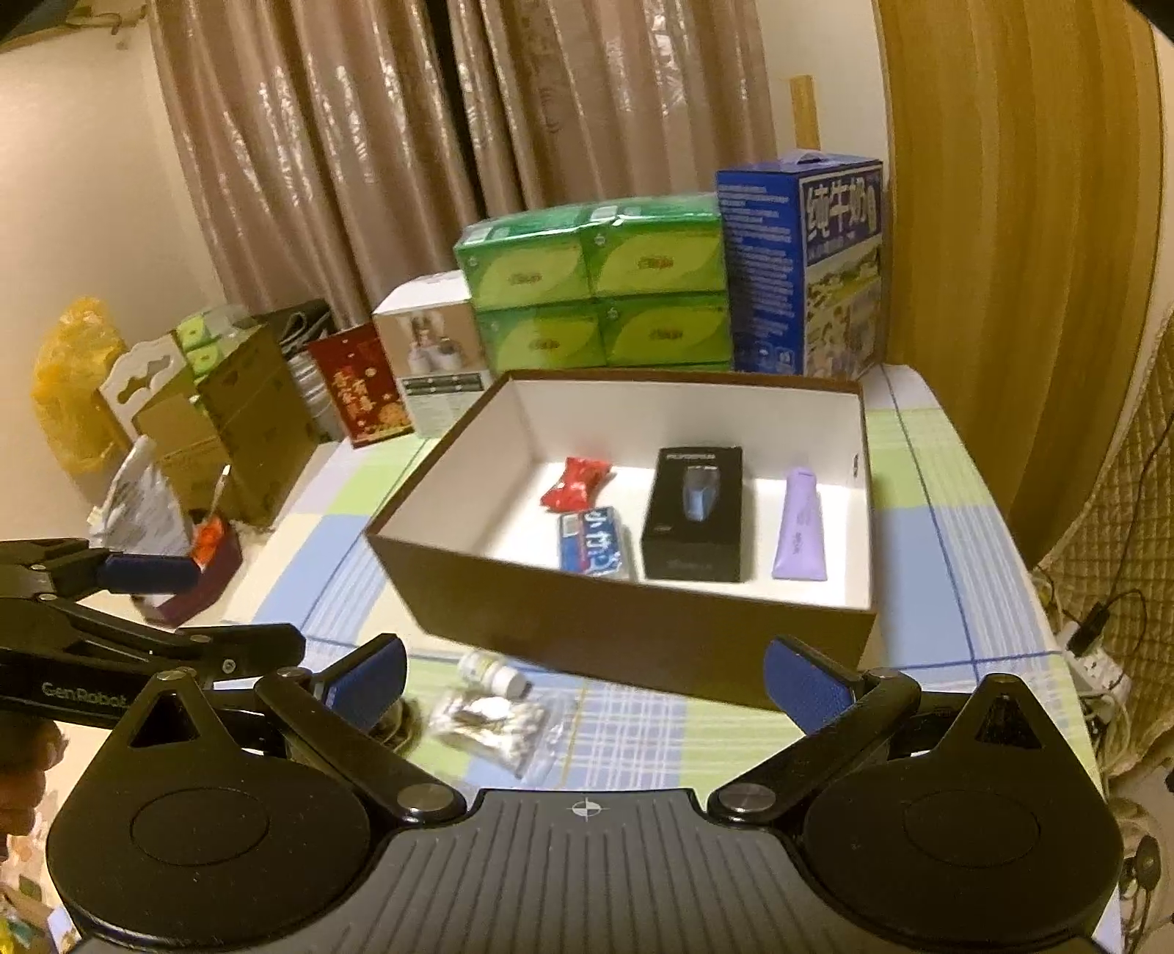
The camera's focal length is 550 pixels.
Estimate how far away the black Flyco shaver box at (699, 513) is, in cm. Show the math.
Physical span ≈ 7.5 cm
Edge pixels: (647, 513), (741, 514)
Span in the image = √((741 - 647)² + (514 - 513)²) = 94 px
Depth = focal length × physical span / span in the image = 550 × 7.5 / 94 = 43.9 cm
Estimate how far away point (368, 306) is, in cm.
146.9
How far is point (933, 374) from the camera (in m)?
0.63
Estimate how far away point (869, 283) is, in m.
0.55
